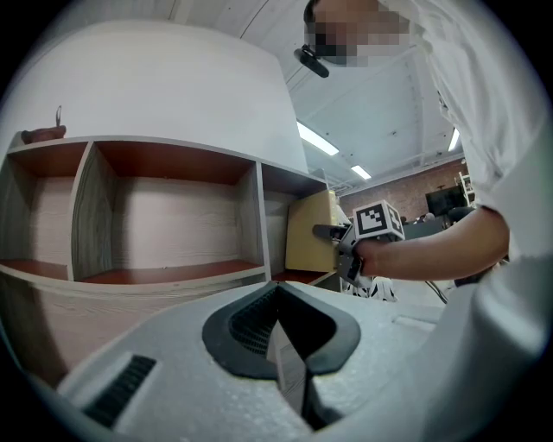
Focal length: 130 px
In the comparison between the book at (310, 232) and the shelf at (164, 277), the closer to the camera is the shelf.
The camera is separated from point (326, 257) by 30.9 cm.
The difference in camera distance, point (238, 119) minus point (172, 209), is 15.0 cm.
